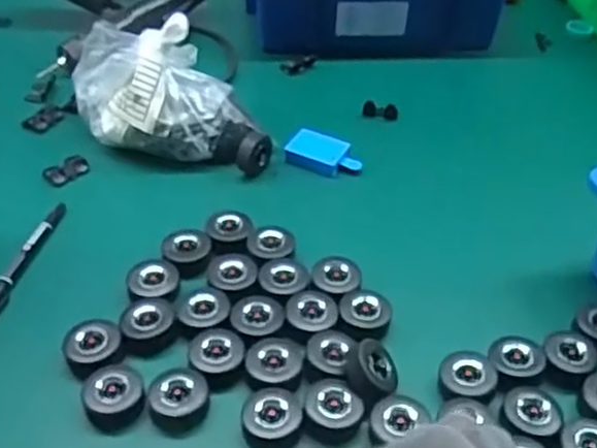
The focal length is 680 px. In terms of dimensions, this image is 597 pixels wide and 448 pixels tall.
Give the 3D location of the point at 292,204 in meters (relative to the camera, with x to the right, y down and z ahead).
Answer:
(-0.005, -0.017, 0.600)

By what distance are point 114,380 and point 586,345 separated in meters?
0.313

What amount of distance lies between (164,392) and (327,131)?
32.7cm

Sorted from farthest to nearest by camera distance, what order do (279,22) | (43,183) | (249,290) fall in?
1. (279,22)
2. (43,183)
3. (249,290)

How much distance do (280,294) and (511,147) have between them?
311mm

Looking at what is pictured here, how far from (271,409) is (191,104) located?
0.298m

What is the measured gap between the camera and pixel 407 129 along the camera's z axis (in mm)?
682

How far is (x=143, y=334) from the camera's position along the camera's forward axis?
466mm

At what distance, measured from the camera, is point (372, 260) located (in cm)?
57.0

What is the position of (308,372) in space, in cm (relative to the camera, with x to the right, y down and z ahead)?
(0.7, 9.8, 45.2)

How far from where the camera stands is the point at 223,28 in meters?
0.822

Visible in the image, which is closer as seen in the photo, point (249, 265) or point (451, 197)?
point (249, 265)

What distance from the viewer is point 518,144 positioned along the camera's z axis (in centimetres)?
67.4

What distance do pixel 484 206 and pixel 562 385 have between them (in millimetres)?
196

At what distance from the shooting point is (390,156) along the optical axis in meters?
0.644

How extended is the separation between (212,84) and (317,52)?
0.196 m

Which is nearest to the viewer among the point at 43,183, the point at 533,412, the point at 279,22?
the point at 533,412

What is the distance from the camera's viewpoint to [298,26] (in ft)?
2.475

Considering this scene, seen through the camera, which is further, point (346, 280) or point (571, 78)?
point (571, 78)

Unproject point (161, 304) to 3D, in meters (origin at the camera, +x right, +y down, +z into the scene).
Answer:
(-0.097, 0.056, 0.486)

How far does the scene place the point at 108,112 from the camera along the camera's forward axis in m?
0.615

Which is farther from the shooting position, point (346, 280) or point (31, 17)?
point (31, 17)

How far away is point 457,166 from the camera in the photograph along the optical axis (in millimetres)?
642
